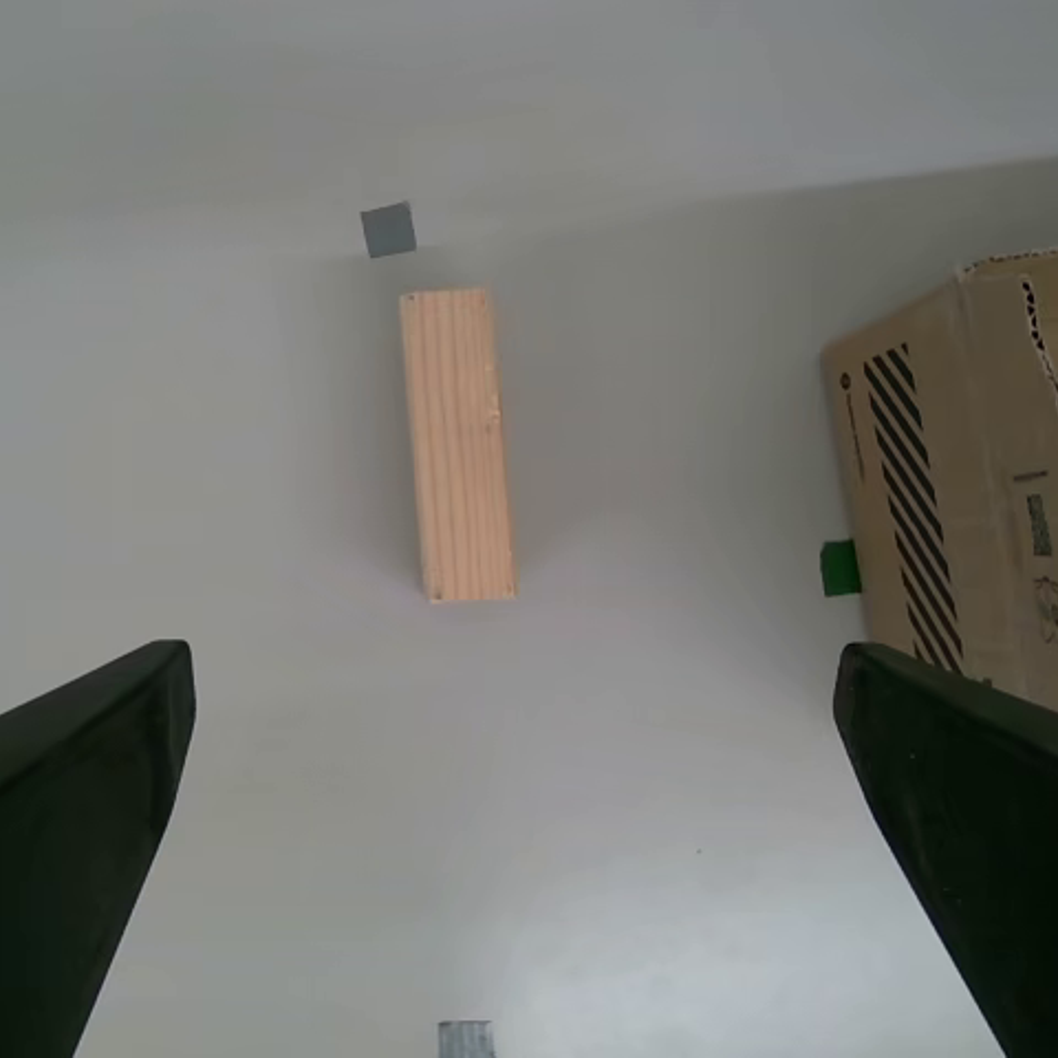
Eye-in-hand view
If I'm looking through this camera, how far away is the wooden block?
Around 13.5 in.
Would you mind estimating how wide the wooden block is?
I'd put it at 1.4 in.
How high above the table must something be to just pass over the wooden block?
It reaches 2.5 in.
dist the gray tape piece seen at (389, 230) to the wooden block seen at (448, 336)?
My estimate is 3.7 in.
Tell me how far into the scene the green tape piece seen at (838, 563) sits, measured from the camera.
15.9 in or so.
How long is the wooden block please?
It's 4.8 in long.
